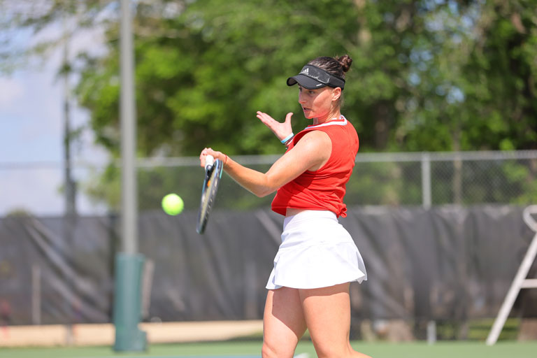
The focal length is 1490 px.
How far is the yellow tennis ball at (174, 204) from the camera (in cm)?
741.4
